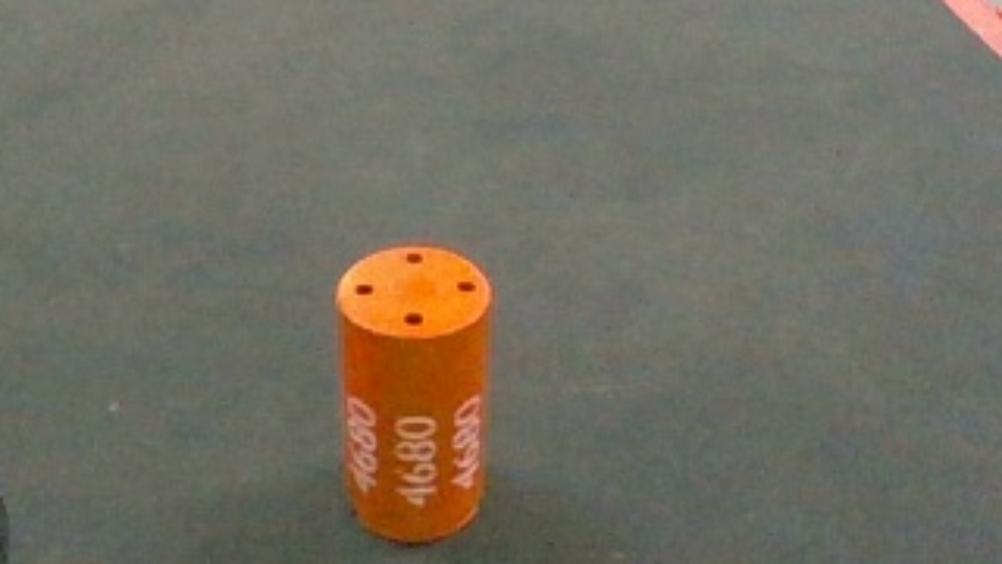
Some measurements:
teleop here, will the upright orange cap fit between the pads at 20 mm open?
no
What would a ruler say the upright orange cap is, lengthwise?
Along its longest axis, the upright orange cap measures 88 mm.
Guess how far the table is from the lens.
The image puts the table at a depth of 755 mm.
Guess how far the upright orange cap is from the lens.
The distance from the camera to the upright orange cap is 348 mm.
